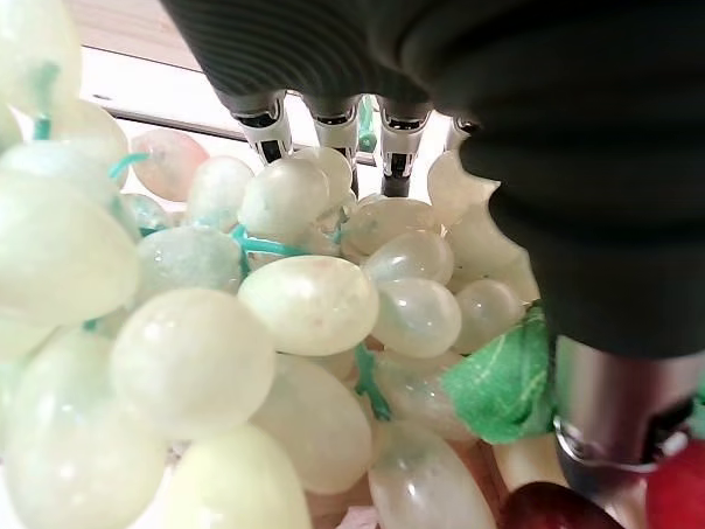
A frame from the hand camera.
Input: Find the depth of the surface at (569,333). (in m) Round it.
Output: 0.06 m
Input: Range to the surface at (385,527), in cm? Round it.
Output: 8 cm
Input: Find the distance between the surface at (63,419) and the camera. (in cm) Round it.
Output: 7 cm
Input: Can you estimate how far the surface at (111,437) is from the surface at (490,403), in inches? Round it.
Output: 3 in
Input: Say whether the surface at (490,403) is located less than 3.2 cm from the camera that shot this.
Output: No
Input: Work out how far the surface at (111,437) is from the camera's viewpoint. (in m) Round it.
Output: 0.07 m
